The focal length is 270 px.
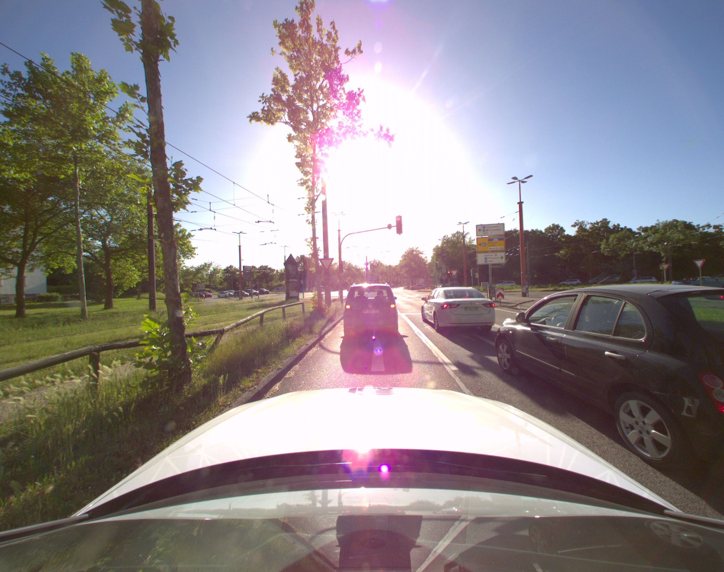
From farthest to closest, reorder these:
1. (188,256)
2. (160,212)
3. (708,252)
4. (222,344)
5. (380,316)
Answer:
(708,252) → (188,256) → (380,316) → (222,344) → (160,212)

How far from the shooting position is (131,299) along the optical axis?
148 ft

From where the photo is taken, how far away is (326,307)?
12.8 metres

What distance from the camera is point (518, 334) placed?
427 cm

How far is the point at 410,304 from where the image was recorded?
912 inches

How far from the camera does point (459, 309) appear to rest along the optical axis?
822 centimetres

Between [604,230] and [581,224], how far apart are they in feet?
17.3

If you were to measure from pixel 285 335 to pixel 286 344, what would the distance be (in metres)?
0.92

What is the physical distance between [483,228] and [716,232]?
61647mm

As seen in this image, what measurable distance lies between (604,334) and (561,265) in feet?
245

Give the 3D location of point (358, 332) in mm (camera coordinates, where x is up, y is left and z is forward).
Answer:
(-1475, 264, 8474)

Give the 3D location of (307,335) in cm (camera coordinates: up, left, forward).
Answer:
(-141, 167, 759)

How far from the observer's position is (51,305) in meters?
30.6

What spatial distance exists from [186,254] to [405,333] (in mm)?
29319

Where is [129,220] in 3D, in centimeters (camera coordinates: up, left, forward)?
(491, 1852, 2113)

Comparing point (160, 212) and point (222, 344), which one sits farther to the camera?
point (222, 344)

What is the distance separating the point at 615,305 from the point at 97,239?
107 ft

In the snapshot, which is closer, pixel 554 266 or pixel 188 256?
pixel 188 256

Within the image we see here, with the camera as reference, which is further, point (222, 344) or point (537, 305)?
point (222, 344)

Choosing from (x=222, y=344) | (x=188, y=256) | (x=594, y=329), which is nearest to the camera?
(x=594, y=329)

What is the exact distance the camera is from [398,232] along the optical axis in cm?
1698

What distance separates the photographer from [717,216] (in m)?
31.1

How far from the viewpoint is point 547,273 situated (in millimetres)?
63520
